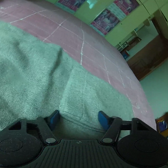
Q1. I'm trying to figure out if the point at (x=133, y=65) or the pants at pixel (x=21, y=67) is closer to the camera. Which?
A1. The pants at pixel (x=21, y=67)

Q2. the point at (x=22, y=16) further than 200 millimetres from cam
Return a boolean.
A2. True

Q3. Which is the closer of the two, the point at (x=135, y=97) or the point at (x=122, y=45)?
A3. The point at (x=135, y=97)

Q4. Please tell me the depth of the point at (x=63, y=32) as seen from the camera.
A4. ~384 millimetres

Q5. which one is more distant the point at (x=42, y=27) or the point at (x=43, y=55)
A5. The point at (x=42, y=27)

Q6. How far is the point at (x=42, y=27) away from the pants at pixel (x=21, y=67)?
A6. ~238 millimetres

